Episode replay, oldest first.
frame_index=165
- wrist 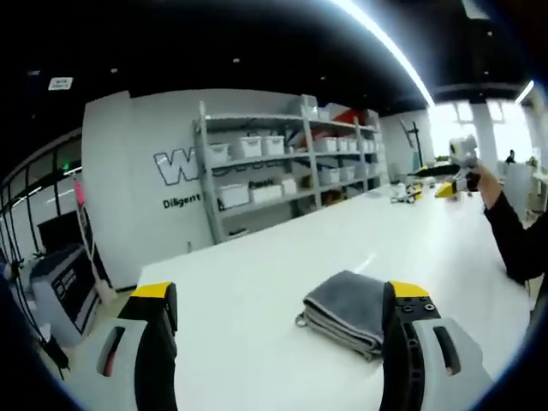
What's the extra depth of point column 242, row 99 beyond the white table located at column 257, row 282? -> That's about 7.0 feet.
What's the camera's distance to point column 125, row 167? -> 5.7 feet, roughly.
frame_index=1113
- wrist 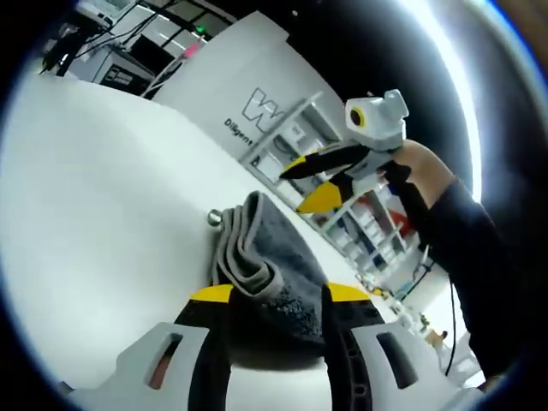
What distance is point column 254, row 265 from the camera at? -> It's about 0.5 feet away.
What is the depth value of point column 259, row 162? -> It's roughly 7.8 feet from the lens.
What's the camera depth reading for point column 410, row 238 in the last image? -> It's about 13.7 feet away.
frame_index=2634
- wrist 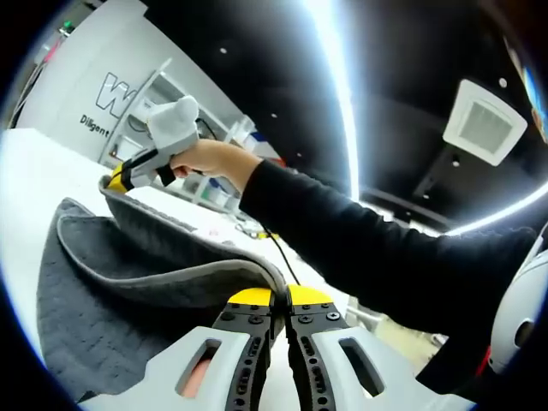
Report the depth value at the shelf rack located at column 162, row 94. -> Looks like 6.2 feet.
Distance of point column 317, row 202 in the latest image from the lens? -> Around 0.7 feet.
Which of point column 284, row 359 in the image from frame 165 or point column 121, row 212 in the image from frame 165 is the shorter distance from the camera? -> I'd say point column 284, row 359 in the image from frame 165.
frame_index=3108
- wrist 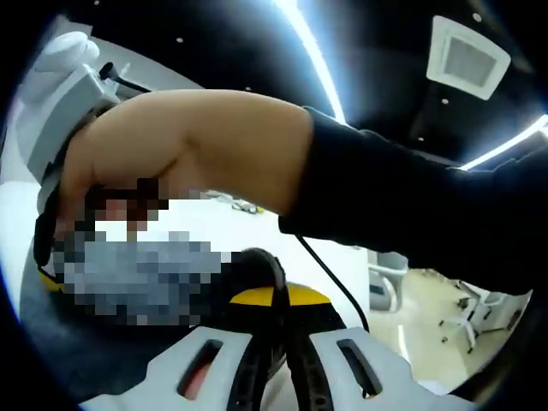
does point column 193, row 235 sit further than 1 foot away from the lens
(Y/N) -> Y
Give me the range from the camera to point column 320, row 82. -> Estimated at 7.9 feet.
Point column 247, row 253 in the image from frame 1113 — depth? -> Close to 0.5 feet.
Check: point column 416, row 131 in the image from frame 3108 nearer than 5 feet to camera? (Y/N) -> N
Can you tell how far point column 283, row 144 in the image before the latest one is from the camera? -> Depth: 14.2 feet.
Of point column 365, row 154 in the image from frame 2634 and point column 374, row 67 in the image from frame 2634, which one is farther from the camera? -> Point column 365, row 154 in the image from frame 2634 lies farther out.
